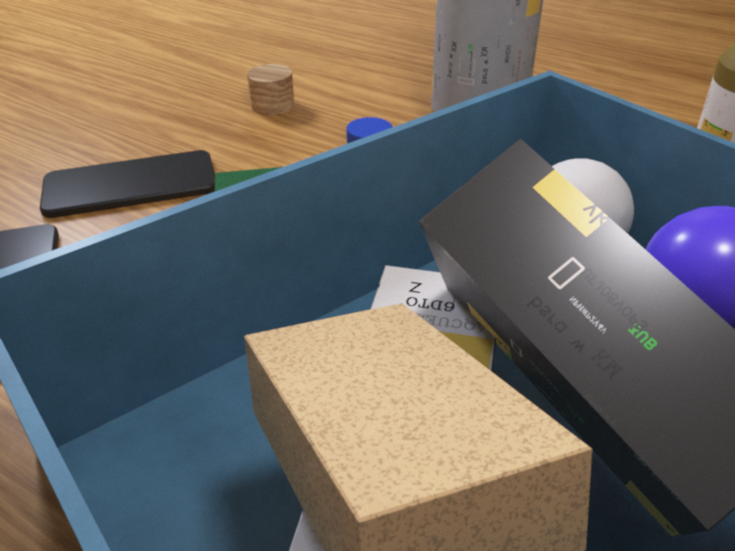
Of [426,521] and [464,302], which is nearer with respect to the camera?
[426,521]

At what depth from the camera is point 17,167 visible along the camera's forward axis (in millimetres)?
643

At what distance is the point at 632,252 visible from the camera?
0.282 m

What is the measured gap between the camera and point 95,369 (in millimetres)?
379

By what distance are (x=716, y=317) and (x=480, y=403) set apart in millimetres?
102

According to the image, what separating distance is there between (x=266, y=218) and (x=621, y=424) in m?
0.225

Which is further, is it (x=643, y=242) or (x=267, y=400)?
(x=643, y=242)

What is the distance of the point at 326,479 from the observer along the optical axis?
207mm

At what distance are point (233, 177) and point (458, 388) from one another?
36.3 centimetres

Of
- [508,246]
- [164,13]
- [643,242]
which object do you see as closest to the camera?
[508,246]

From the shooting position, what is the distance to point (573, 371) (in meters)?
0.270

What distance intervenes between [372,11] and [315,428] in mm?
869

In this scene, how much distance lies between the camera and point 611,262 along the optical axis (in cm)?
28.2

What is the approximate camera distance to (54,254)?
0.334 meters

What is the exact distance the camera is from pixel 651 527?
34.8cm

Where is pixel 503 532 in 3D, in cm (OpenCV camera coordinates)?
(4.0, 7.5, 20.5)

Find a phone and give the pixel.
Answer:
(126, 183)

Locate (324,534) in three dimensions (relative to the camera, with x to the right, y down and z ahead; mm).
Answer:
(-14, 82, 223)
